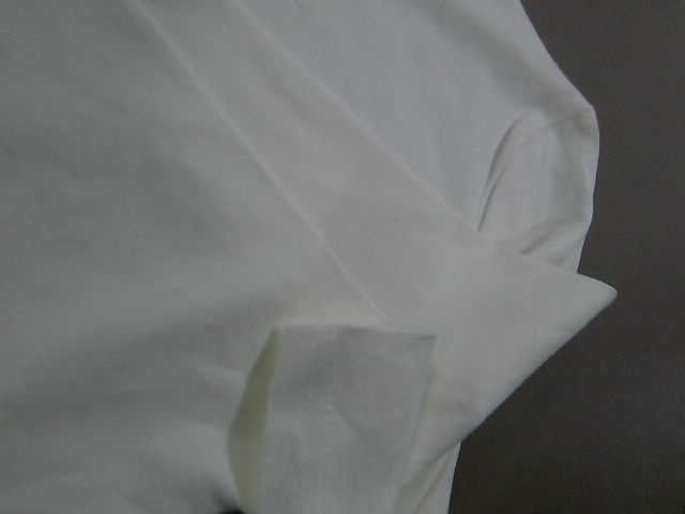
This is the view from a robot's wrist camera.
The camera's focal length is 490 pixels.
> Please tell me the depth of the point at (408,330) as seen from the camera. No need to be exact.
192 mm.
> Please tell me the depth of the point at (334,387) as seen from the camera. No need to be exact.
159 mm.
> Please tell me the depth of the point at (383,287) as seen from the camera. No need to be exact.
191 mm.
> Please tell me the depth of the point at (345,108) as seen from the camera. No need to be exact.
191 mm.
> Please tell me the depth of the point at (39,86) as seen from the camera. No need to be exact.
138 mm.
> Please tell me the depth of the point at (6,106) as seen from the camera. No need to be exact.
133 mm.
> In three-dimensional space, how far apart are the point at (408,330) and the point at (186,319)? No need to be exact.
84 mm.
